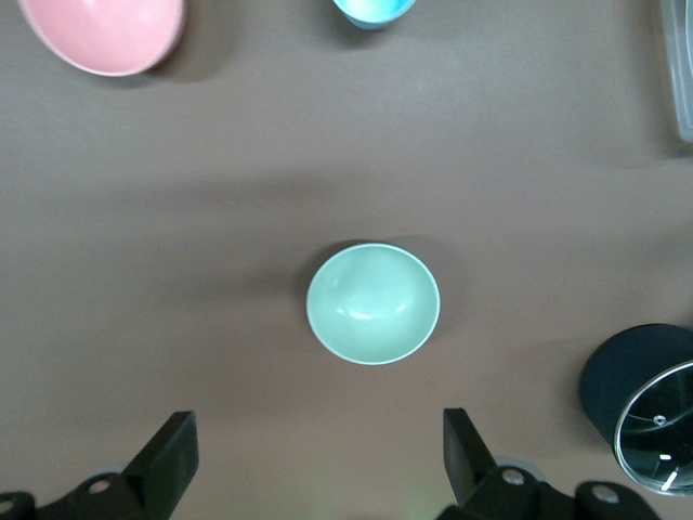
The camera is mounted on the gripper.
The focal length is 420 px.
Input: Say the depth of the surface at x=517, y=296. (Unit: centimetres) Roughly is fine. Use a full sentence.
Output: From the viewpoint of this photo, the surface at x=517, y=296 is 47 cm away.
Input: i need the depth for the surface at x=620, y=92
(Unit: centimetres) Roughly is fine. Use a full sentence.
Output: The surface at x=620, y=92 has a depth from the camera of 40 cm.
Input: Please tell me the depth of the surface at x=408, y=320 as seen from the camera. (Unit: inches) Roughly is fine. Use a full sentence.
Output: The depth of the surface at x=408, y=320 is 18 in.
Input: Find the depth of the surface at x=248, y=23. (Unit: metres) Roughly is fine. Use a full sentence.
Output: Measured from the camera, the surface at x=248, y=23 is 0.39 m away.
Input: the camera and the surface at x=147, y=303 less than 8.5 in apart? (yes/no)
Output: No.
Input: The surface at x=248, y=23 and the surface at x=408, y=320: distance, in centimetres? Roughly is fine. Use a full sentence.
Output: The surface at x=248, y=23 and the surface at x=408, y=320 sit about 34 cm from each other.
